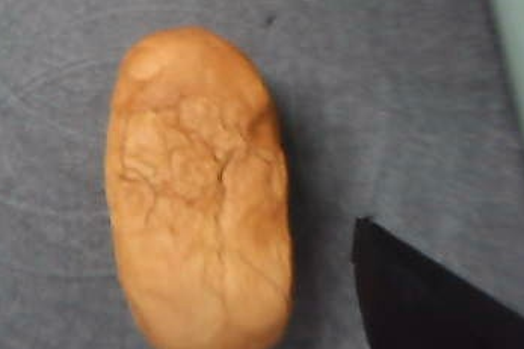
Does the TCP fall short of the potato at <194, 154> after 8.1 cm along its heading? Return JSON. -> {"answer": false}
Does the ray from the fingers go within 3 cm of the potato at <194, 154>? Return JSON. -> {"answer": true}
